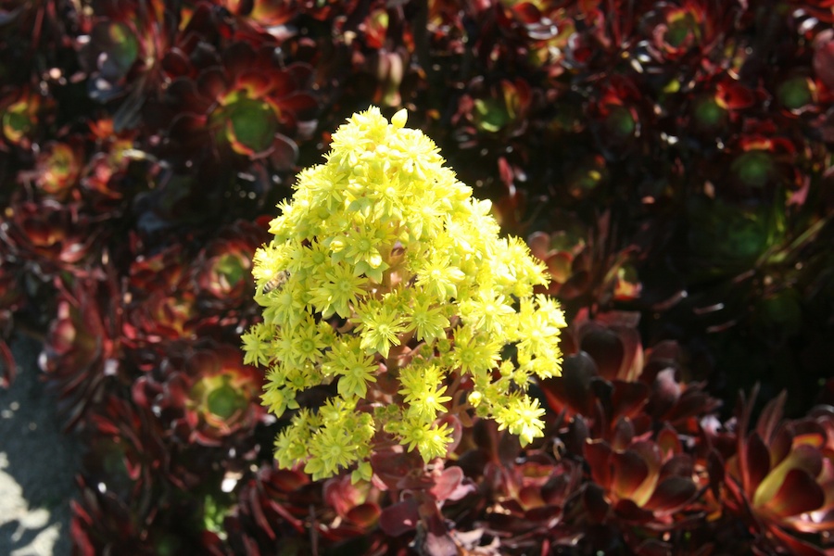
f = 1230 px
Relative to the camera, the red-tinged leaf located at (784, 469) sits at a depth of 0.760 metres.
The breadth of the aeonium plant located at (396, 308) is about 0.153 metres.
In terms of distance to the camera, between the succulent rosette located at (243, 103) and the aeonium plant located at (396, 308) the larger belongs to the succulent rosette.
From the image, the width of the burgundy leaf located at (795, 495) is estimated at 0.025 metres.
